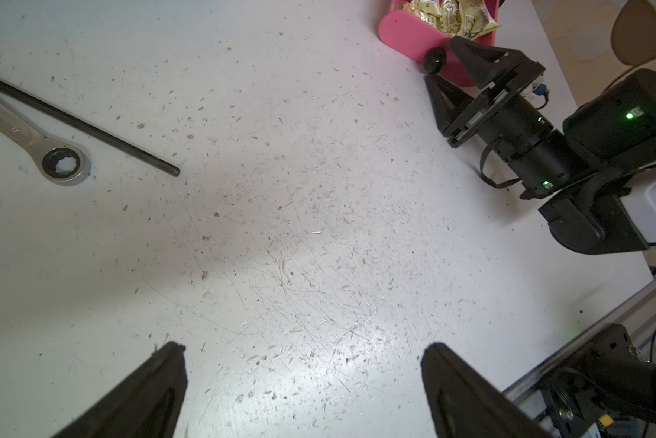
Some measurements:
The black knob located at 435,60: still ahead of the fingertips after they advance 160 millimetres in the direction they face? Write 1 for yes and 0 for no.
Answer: 1
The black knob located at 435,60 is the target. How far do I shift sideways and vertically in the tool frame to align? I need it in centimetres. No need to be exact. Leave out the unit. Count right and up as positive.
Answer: [+18, +11]
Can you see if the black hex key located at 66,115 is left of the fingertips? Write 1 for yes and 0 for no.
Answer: 1
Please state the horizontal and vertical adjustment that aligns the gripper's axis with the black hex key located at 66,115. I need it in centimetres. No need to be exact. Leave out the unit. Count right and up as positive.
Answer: [-21, +6]
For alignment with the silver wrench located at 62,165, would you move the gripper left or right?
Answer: left
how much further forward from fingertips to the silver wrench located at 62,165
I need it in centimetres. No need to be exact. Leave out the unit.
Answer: 15
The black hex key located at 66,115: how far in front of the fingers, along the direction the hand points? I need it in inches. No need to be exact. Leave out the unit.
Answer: 7
